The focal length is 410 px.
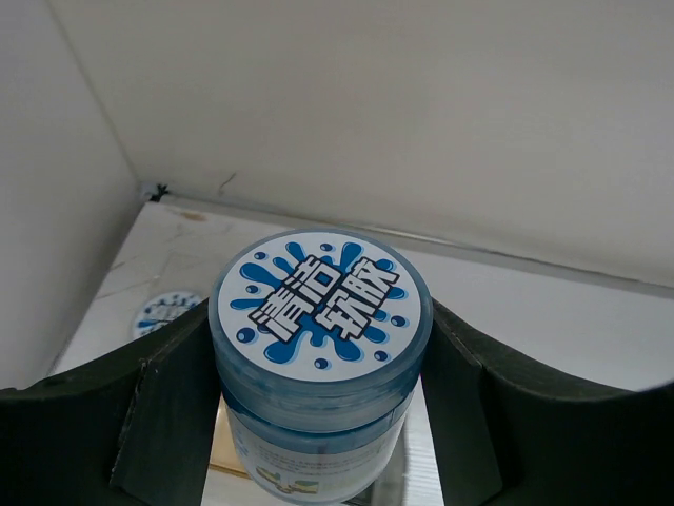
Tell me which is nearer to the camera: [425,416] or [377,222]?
[425,416]

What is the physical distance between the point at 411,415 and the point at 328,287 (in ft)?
0.987

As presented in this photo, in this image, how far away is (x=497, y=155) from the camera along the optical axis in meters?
0.384

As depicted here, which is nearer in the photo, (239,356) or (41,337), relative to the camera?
(239,356)

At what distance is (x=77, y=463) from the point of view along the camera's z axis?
2.44 inches

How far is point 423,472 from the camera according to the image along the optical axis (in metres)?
0.351

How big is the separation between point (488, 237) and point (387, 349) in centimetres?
42.1

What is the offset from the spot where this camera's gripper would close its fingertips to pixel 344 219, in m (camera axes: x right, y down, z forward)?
(0.012, -0.064, 0.356)

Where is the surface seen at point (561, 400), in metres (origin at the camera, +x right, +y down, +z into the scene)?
(0.028, 0.018, 0.051)

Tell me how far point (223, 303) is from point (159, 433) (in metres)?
0.036

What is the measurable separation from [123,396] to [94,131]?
423mm

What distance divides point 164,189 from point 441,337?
1.573 ft

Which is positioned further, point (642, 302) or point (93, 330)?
point (642, 302)

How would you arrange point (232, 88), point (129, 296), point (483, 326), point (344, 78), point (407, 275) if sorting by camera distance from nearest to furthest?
point (407, 275) < point (344, 78) < point (232, 88) < point (129, 296) < point (483, 326)

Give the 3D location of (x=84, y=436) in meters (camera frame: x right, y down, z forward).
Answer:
(-0.039, 0.027, 0.062)

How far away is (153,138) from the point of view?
0.442 metres

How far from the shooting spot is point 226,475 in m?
0.332

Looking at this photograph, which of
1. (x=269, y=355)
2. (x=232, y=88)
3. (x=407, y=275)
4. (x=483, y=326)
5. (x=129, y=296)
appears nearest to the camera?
(x=269, y=355)

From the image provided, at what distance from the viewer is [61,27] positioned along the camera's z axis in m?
0.344

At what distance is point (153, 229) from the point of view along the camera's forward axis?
45.5 cm

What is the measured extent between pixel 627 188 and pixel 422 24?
0.838ft

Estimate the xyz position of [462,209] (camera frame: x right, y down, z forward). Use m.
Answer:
(0.135, -0.055, 0.454)

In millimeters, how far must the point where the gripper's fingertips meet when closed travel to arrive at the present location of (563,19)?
270

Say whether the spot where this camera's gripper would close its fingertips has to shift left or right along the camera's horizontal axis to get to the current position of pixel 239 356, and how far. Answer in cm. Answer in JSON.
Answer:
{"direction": "left", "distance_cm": 1.8}

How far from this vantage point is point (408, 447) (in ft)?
1.182

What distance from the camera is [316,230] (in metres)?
0.137

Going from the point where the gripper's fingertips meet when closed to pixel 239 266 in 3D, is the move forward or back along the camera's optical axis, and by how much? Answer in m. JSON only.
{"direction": "back", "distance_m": 0.028}
